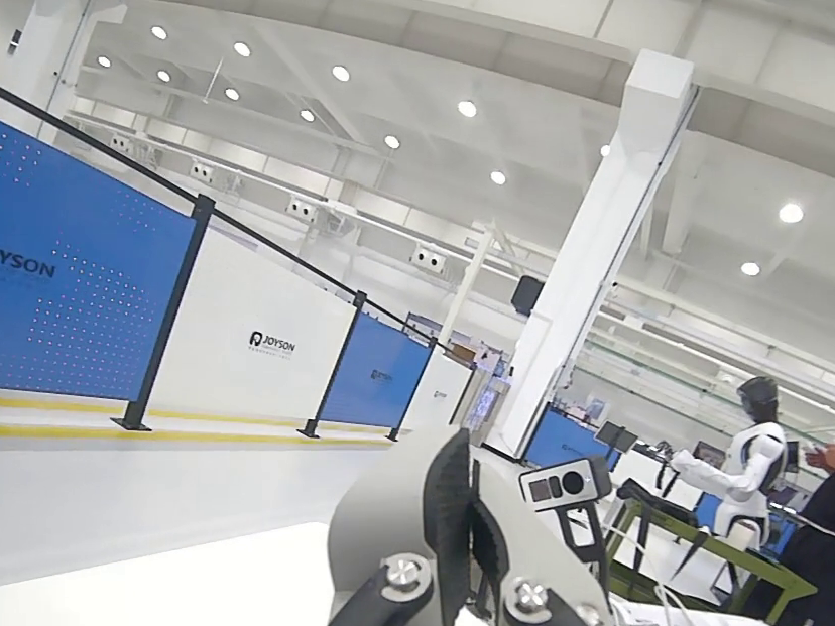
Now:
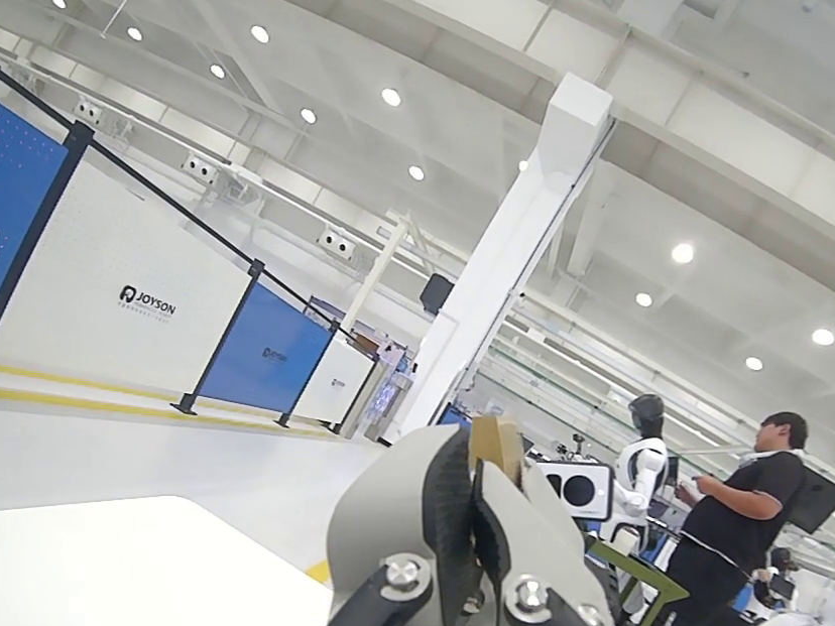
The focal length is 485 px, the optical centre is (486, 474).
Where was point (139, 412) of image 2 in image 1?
[271, 441]
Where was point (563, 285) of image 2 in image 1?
[659, 266]
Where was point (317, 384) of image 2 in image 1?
[420, 398]
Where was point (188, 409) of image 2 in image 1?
[311, 434]
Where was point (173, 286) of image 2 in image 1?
[291, 326]
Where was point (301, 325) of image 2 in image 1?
[402, 344]
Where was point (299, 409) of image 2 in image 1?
[406, 423]
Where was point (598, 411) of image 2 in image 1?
[708, 395]
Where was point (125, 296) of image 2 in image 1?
[254, 341]
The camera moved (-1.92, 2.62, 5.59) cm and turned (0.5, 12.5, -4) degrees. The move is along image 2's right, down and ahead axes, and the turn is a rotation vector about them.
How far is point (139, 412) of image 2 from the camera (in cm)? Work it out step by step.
In image 1: (271, 441)
Lens distortion: too large to triangulate
Estimated depth ≈ 262.9 cm
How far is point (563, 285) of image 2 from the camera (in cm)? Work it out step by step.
In image 1: (659, 266)
Lens distortion: small
With the camera's turn undone = (659, 266) rotated by (-0.5, -12.5, 4) degrees = (559, 290)
Shift in y = 290 − 285 = 5 px, too small to triangulate
Estimated depth ≈ 592.0 cm
